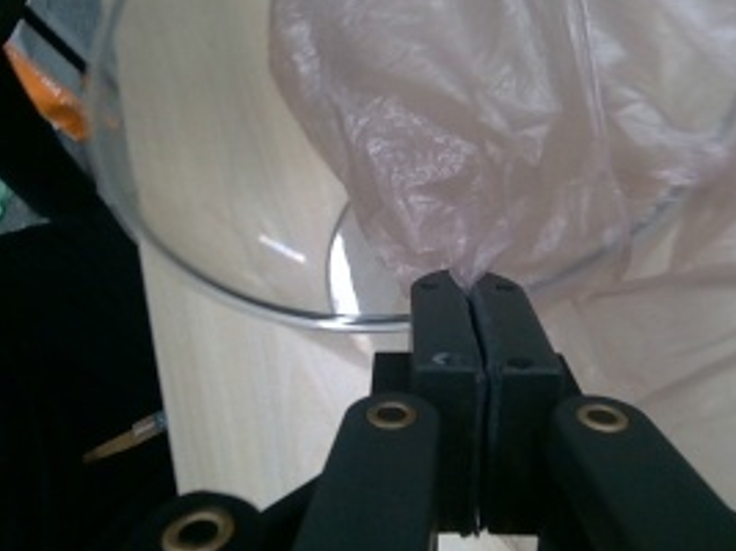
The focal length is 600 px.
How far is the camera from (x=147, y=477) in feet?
1.30

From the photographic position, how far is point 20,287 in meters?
0.43

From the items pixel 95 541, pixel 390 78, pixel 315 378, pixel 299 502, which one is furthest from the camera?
pixel 95 541

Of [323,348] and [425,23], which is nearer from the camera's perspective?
[425,23]

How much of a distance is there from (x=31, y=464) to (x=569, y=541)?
0.37 meters

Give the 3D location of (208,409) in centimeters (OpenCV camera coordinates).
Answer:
(-7.6, 6.4, 29.1)

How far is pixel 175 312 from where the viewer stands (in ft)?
1.04

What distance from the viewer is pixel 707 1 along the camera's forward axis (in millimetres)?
285

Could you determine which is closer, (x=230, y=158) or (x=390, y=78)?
(x=390, y=78)

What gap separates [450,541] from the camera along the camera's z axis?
0.24 meters

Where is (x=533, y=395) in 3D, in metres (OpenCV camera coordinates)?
(0.022, 0.016, 0.078)

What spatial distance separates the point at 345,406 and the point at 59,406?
8.67 inches

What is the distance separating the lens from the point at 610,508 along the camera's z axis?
55 millimetres

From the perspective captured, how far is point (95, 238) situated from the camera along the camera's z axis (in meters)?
0.46

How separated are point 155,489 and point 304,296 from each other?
0.19m

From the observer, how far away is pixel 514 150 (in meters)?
0.18

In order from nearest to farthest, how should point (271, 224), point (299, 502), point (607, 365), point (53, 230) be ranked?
point (299, 502) → point (607, 365) → point (271, 224) → point (53, 230)

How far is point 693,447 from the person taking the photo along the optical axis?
228 millimetres

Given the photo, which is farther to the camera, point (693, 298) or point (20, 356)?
point (20, 356)

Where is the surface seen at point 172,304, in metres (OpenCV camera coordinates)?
(-0.101, 0.015, 0.318)

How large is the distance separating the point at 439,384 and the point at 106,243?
43.2 centimetres

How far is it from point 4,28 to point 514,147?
360mm

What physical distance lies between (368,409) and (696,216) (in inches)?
9.44
